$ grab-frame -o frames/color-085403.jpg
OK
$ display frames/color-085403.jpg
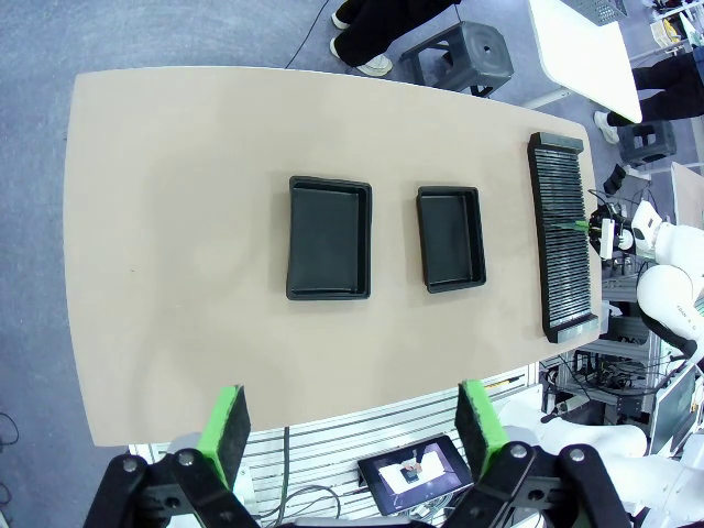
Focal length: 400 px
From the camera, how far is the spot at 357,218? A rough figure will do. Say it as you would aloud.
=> Sixty-six centimetres
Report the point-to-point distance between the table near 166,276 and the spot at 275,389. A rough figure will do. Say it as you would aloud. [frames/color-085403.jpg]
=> Twenty-five centimetres
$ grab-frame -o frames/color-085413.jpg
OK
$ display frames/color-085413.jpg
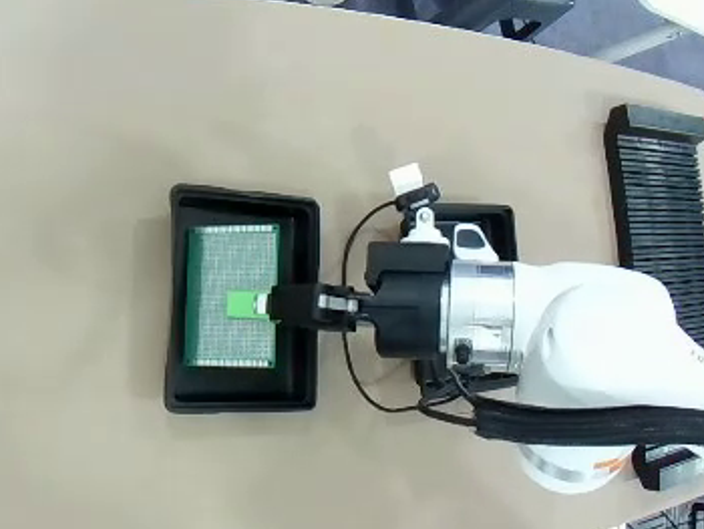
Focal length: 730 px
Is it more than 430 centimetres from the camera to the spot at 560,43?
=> No
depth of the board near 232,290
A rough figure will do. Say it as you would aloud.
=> Sixty-two centimetres
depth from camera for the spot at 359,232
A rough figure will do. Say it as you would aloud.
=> Seventy centimetres
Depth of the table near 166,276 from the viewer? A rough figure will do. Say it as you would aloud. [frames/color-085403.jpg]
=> Fifty-five centimetres
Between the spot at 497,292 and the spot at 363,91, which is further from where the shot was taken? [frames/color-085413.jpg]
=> The spot at 363,91
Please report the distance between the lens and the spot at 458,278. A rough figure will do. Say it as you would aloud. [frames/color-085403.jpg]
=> Seventy-five centimetres
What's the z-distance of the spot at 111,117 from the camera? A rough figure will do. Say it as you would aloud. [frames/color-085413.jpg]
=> Sixty centimetres
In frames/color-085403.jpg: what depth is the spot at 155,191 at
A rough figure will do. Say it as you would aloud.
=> Fifty-four centimetres
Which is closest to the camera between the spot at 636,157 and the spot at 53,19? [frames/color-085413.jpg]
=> The spot at 53,19
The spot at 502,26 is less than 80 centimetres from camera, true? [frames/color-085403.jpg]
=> No
